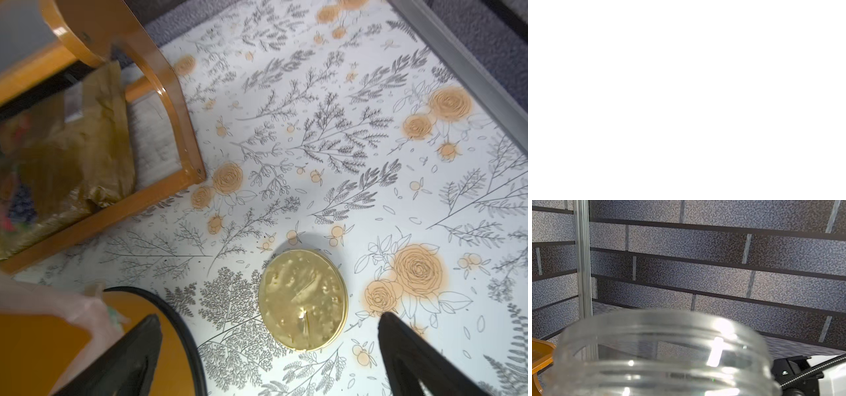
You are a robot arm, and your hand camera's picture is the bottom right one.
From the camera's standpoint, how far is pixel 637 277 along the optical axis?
76.4 centimetres

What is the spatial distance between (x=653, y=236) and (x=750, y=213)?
0.874ft

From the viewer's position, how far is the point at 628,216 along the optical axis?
0.729m

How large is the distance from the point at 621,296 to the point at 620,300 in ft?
0.048

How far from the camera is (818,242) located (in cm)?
64.4

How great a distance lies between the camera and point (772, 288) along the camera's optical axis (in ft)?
2.247

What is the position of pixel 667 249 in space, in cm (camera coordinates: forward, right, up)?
(72.1, -7.1, 13.1)

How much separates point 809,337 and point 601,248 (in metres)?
0.669

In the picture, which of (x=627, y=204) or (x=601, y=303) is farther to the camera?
(x=601, y=303)

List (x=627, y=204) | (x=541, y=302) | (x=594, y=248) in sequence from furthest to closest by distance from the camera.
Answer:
(x=594, y=248), (x=627, y=204), (x=541, y=302)

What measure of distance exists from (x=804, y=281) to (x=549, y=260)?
70.0 centimetres

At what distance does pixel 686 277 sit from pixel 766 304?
23.3 cm

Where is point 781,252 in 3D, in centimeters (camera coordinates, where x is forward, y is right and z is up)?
(66.3, 22.5, 10.1)

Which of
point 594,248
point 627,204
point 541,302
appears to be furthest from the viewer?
point 594,248

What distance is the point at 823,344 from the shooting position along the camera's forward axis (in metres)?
0.687

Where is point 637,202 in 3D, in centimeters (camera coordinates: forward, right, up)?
(71.4, -15.8, 25.7)

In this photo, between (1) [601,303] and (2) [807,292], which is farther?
(1) [601,303]

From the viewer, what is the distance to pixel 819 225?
637mm

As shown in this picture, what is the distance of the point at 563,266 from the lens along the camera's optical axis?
28.23 inches

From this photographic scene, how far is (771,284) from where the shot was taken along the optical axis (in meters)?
0.682

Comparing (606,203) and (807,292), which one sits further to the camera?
(606,203)

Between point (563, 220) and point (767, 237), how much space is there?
0.581m

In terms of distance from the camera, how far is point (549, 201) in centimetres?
63.9
